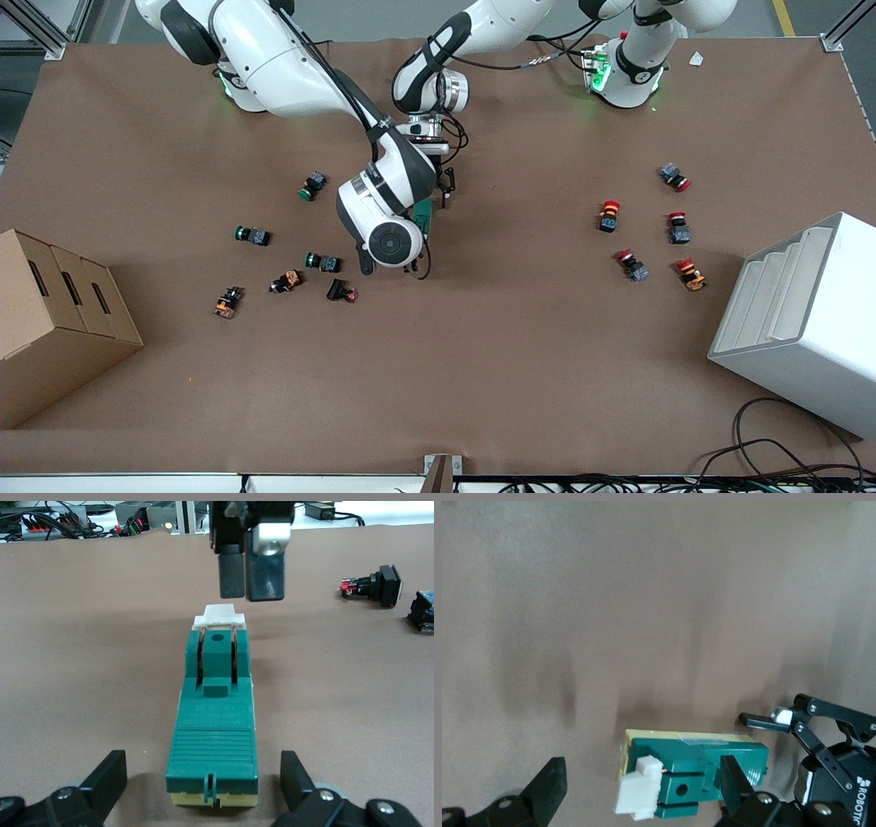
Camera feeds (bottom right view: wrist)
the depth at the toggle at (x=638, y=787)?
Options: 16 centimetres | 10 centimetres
16 centimetres
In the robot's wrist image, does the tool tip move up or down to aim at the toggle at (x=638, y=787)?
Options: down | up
down
